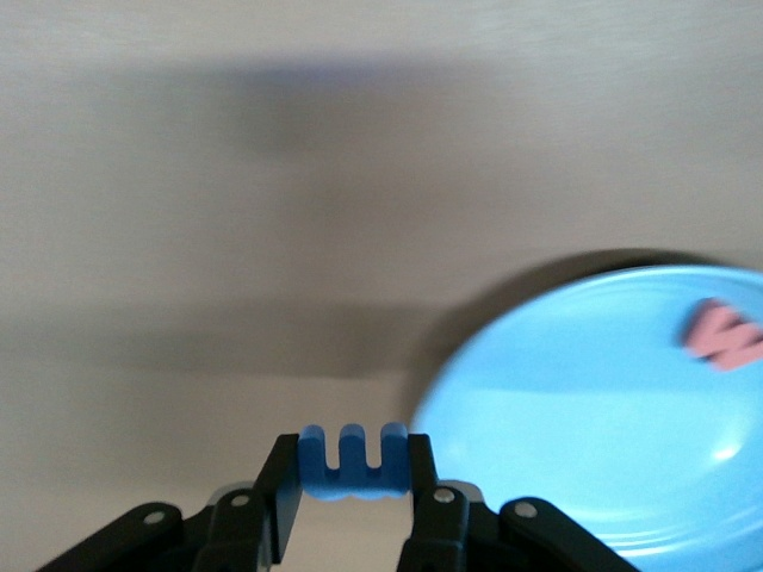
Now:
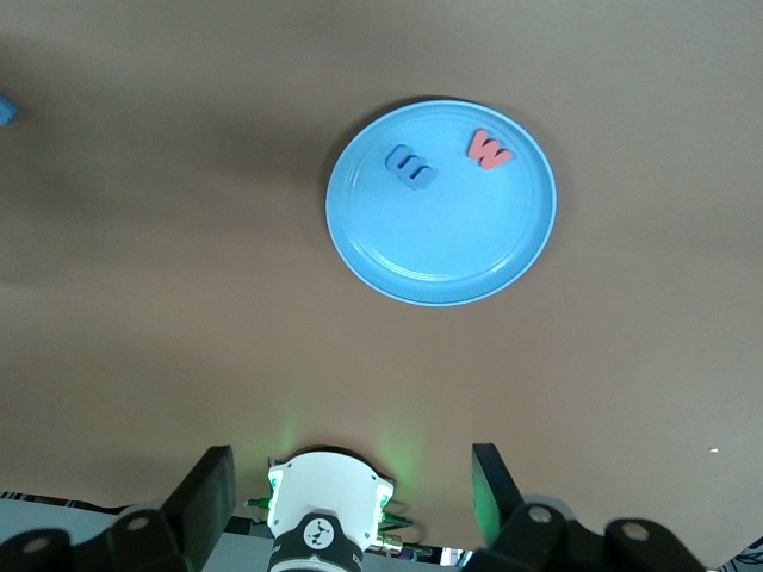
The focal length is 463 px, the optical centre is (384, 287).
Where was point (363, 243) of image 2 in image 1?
hidden
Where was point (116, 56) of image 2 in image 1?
[38, 240]
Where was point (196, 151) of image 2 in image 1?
[181, 371]
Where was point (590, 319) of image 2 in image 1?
out of view
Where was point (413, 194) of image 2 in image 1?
[568, 416]
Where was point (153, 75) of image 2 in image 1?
[100, 263]
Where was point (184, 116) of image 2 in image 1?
[156, 320]
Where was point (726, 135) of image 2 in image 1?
out of view
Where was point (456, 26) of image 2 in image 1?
[660, 121]
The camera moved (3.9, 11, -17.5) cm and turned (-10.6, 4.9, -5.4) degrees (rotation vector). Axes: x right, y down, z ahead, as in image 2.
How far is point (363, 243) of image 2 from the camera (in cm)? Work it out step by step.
Same point in image 1: hidden, so can't triangulate
Depth ≈ 44.0 cm
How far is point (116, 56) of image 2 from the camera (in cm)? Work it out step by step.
Same point in image 1: (38, 240)
Lens distortion: small
Without the rotation = (38, 240) rotated by (10.6, -4.9, 5.4) degrees = (-35, 105)
Shift in x = -35 - 116 = -151 px
Pixels from centre = -35 - 384 = -419 px
Depth = (focal length * move right - pixels from centre * move ahead) / shift = (463 * 3.9 - (-419) * (-17.5)) / (-151) = (1805.7 - 7332.5) / (-151) = -5526.8 / (-151) = 36.6 cm
